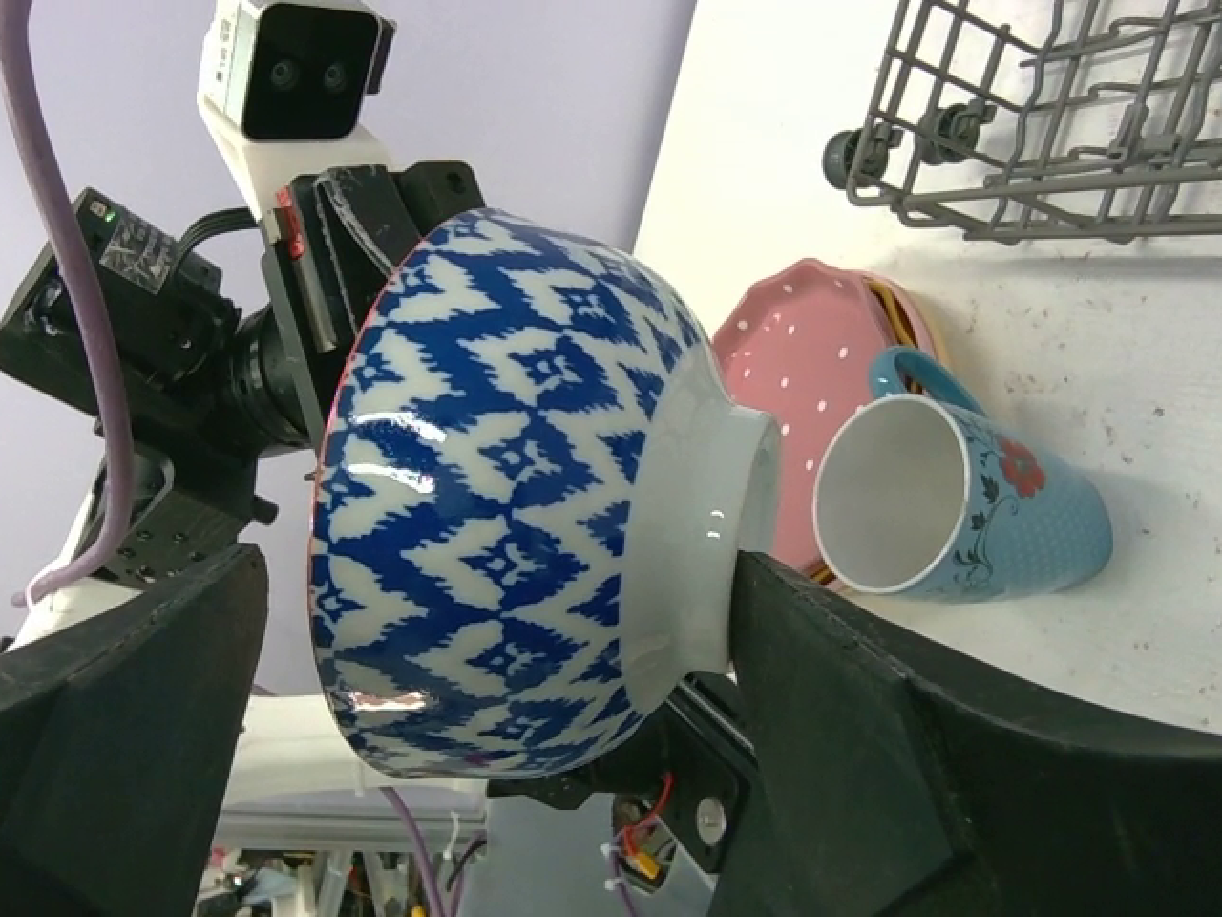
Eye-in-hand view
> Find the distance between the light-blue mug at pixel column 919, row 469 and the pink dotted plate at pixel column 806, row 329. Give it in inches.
around 5.6 in
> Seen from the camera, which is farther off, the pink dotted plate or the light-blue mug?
the pink dotted plate
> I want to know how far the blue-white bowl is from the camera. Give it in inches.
around 4.8 in
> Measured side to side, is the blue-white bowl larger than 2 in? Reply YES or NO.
YES
